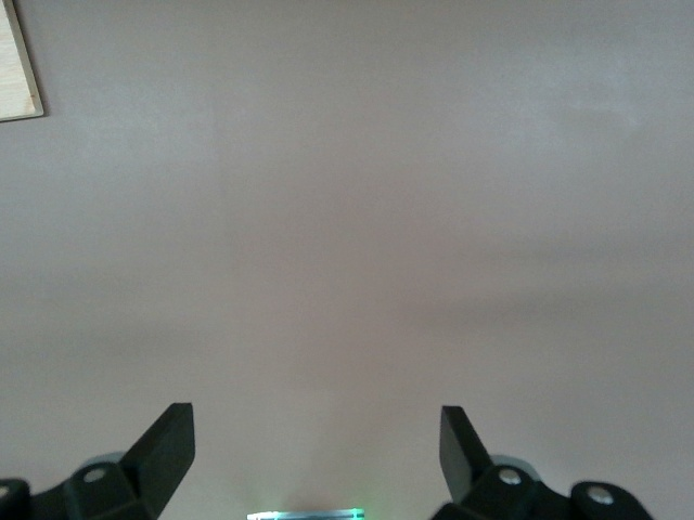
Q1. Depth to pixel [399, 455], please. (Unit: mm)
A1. 678 millimeters

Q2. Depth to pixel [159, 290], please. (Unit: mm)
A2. 606 millimeters

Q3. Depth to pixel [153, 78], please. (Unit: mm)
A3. 539 millimeters

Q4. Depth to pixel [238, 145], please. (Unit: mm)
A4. 561 millimeters

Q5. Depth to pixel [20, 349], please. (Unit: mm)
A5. 623 millimeters

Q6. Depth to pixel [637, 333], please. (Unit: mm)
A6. 635 millimeters

